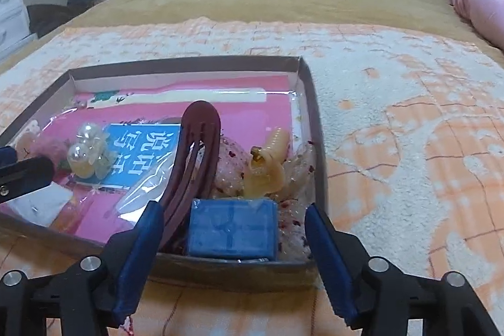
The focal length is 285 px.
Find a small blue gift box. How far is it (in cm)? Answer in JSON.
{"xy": [233, 234], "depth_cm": 12.8}
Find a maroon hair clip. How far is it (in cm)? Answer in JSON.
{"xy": [191, 157], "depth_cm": 18.1}
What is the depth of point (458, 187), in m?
0.169
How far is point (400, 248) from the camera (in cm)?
14.4
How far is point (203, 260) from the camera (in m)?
0.123
